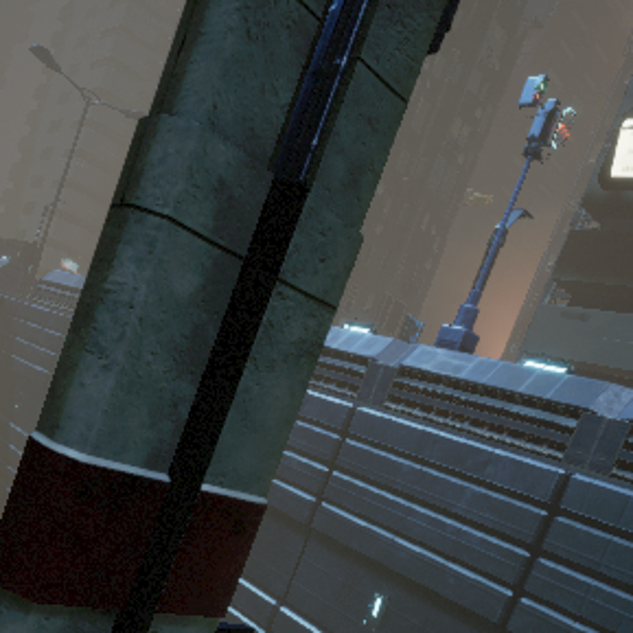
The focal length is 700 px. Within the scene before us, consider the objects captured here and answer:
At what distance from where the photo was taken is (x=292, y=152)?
5.78m

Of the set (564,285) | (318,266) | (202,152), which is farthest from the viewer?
(564,285)

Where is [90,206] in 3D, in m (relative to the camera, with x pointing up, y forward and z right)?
(10.75, 71.92, -23.14)

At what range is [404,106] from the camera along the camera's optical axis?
652 centimetres

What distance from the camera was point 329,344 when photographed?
2179 centimetres

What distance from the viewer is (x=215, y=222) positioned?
5.25 metres

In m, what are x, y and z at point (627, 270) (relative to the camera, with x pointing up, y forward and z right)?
(1.25, 29.04, 11.03)

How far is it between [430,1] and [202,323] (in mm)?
3254

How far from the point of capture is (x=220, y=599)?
575cm

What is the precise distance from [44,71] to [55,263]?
2621cm

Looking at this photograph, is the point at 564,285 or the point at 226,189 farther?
the point at 564,285

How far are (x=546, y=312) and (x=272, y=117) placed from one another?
2649cm

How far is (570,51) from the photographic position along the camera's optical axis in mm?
85051

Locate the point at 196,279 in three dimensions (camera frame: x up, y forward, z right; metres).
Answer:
(0.25, 5.18, -0.90)

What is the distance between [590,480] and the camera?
49.7 feet

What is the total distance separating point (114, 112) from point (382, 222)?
3682 centimetres

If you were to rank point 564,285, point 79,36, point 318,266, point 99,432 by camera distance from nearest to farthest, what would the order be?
point 99,432
point 318,266
point 564,285
point 79,36

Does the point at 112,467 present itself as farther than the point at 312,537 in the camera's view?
No

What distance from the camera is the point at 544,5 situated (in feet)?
187

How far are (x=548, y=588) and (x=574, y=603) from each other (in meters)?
0.58

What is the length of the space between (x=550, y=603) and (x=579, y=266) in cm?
1811

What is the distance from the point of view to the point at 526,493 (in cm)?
1579

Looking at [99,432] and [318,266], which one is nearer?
[99,432]
